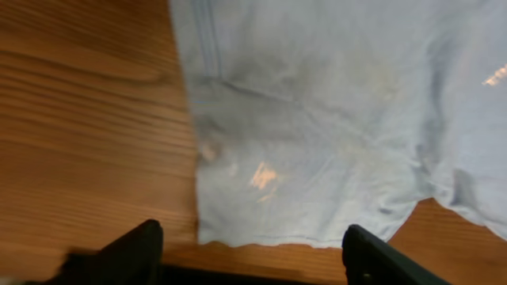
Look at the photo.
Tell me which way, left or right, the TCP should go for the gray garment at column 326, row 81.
right
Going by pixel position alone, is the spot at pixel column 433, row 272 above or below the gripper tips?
below
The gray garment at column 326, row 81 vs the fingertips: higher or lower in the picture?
higher
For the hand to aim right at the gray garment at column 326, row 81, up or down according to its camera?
up
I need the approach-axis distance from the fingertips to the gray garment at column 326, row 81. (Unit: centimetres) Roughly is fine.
roughly 10cm
